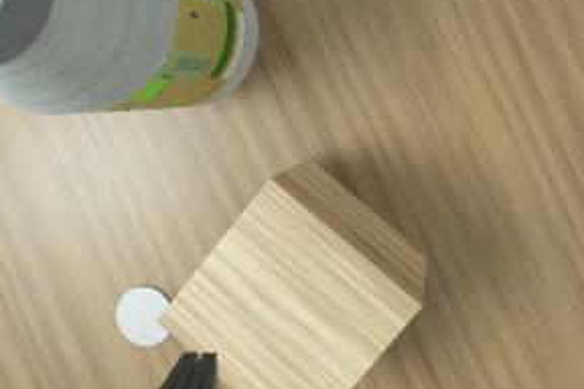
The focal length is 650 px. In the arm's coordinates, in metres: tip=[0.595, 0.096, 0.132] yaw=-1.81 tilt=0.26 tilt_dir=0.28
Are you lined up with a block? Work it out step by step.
Block: pixel (299, 298)
Going straight down, the gripper lands at: (264, 294)
Error right in the picture ~ 0.009 m
Error up in the picture ~ 0.000 m
Picture right, in the arm's axes = (cos(yaw), sin(yaw)) = (cos(-1.81), sin(-1.81)) = (-0.237, -0.972)
Picture up, in the arm's axes = (-sin(yaw), cos(yaw)) = (0.972, -0.237)
Move = error right * picture right + error up * picture up = 0.009 * (-0.237, -0.972) + 0.000 * (0.972, -0.237) = (-0.002, -0.009) m
Goal = tip + move = (0.595, 0.096) + (-0.002, -0.009) = (0.593, 0.087) m
Distance to move = sqrt((-0.002)**2 + (-0.009)**2) = 0.009 m
Lined up (within 0.02 m)? 0.009 < 0.02, so yes
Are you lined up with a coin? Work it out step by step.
Coin: pixel (142, 315)
Going straight down, the gripper lands at: (264, 294)
Error right in the picture ~ -0.055 m
Error up in the picture ~ -0.024 m
Picture right, in the arm's axes = (cos(yaw), sin(yaw)) = (cos(-1.81), sin(-1.81)) = (-0.237, -0.972)
Picture up, in the arm's axes = (-sin(yaw), cos(yaw)) = (0.972, -0.237)
Move = error right * picture right + error up * picture up = -0.055 * (-0.237, -0.972) + (-0.024) * (0.972, -0.237) = (-0.010, 0.059) m
Goal = tip + move = (0.595, 0.096) + (-0.010, 0.059) = (0.585, 0.155) m
Distance to move = sqrt((-0.010)**2 + 0.059**2) = 0.060 m
Lined up (within 0.02 m)? 0.060 >= 0.02, so no
